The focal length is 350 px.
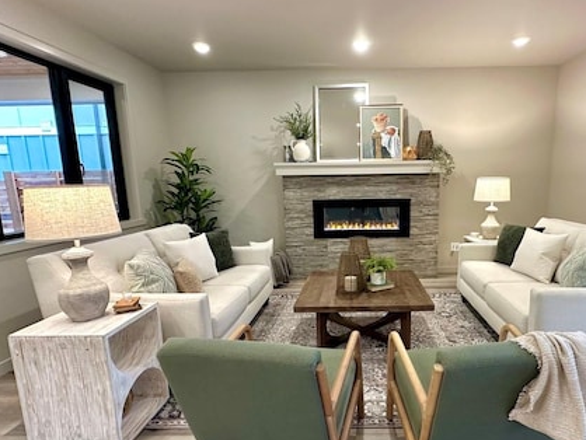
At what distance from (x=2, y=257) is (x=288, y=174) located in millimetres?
2717

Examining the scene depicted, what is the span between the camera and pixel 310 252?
4.65m

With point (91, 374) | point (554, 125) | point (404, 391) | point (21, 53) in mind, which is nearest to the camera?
point (404, 391)

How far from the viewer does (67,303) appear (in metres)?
1.90

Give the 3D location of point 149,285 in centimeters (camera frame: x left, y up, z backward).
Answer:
(88, -44, -243)

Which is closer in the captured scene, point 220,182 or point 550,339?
point 550,339

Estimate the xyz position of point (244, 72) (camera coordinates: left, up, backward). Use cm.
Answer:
(53, 184, -477)

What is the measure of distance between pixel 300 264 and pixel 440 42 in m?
3.01

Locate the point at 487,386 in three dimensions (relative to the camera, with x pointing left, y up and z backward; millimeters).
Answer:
(-598, -511, -954)

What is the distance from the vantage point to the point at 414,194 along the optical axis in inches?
170

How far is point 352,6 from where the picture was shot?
2824 millimetres

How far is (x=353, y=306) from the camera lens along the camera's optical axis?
90.1 inches

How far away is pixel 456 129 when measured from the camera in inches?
171

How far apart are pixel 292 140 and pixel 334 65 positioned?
105 centimetres

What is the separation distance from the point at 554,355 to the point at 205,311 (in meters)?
1.85

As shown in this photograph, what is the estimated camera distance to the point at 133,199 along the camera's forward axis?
4.36 metres

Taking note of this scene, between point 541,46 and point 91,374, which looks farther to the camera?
point 541,46

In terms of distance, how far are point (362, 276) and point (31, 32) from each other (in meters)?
3.08

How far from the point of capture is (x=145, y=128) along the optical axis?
4556 mm

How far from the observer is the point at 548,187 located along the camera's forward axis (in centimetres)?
419

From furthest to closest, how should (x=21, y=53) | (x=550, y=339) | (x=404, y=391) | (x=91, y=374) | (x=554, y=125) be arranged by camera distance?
(x=554, y=125)
(x=21, y=53)
(x=91, y=374)
(x=404, y=391)
(x=550, y=339)

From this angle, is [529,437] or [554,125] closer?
[529,437]

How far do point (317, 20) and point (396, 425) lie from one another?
123 inches
